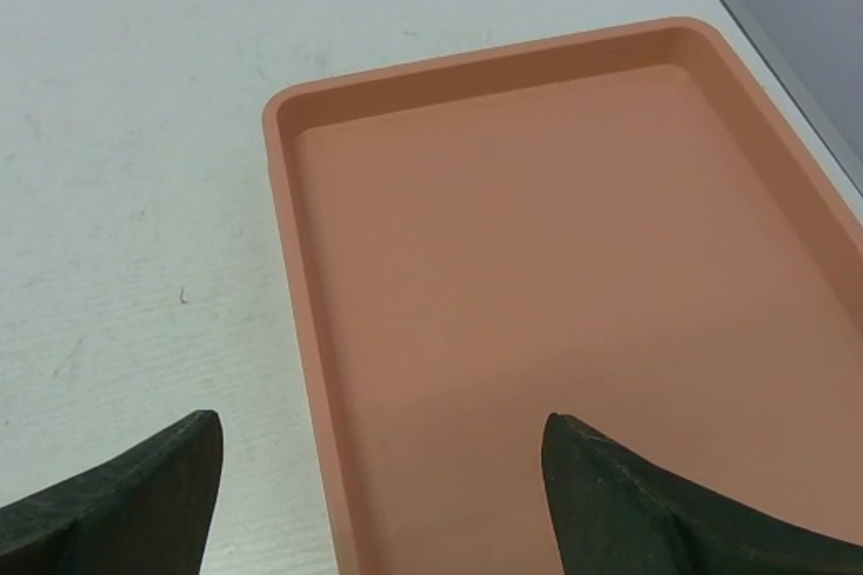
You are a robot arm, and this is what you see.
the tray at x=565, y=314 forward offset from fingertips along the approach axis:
10.4 cm.
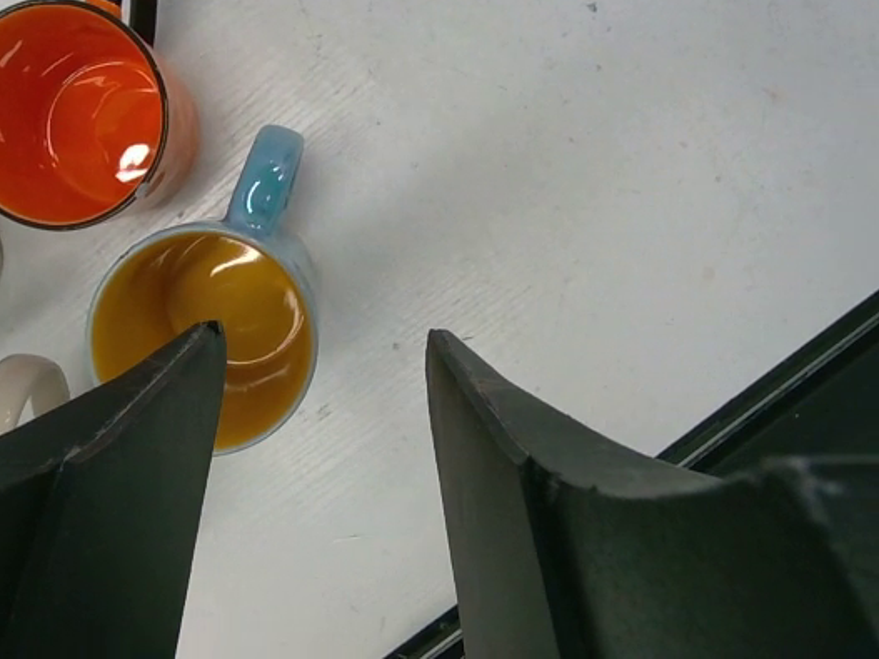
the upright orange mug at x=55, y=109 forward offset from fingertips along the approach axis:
18.1 cm.
